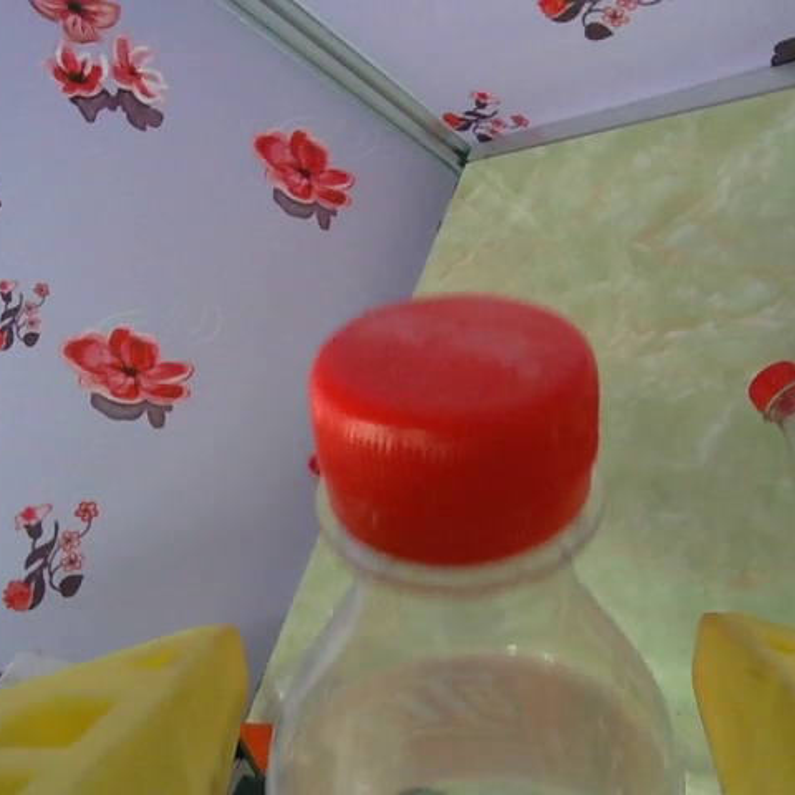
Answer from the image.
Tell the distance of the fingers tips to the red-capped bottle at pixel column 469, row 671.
0.1 inches

